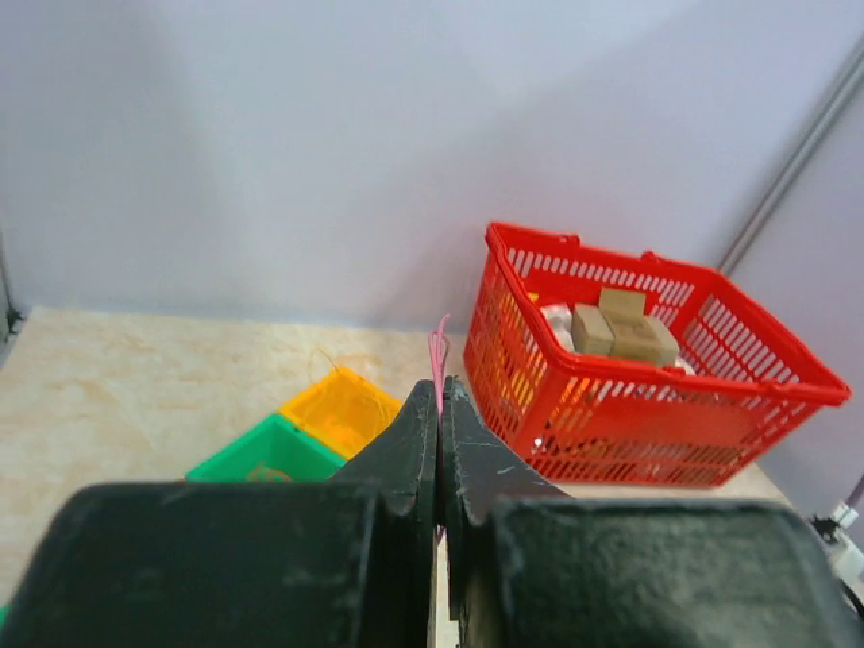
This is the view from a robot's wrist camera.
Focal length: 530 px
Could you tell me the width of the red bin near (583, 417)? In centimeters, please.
Around 48.5 cm, I'd say.
